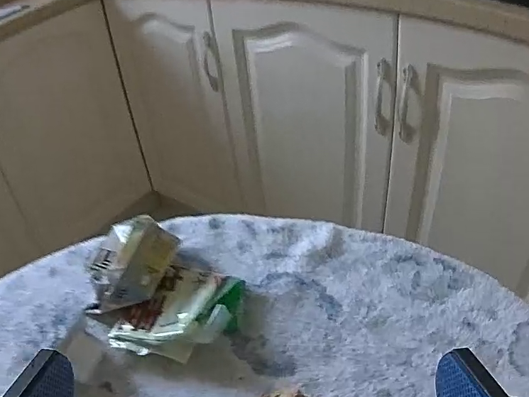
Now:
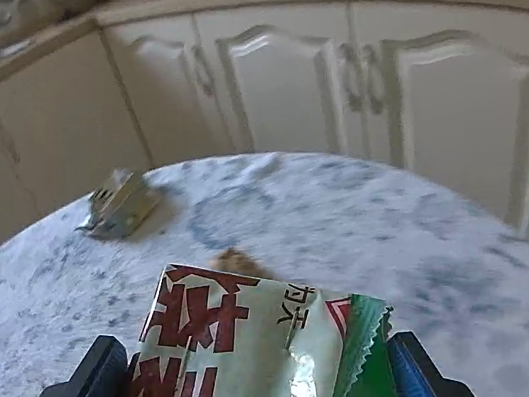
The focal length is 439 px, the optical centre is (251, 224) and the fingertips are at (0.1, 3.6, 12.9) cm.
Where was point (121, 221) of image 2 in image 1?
[134, 282]
